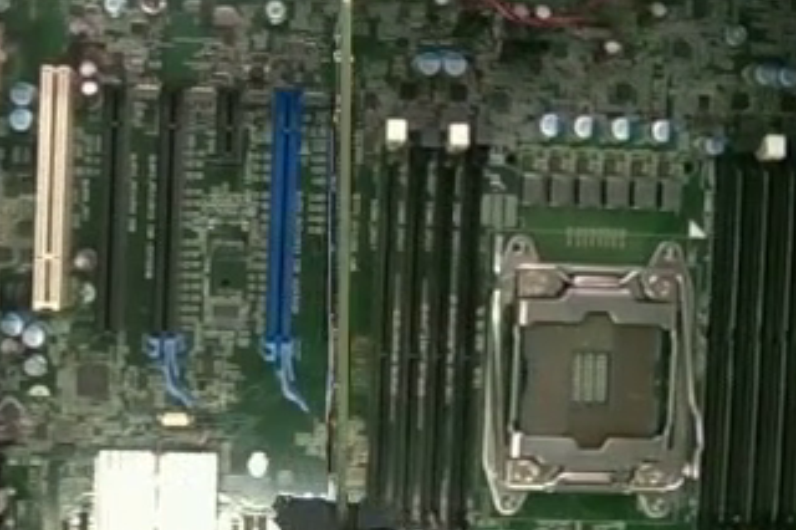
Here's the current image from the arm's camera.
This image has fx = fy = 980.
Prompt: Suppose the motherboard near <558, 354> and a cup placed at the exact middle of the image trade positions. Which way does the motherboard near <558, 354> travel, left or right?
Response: left

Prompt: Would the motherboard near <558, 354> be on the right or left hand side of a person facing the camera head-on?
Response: left

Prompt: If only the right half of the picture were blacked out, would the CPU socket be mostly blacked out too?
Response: yes

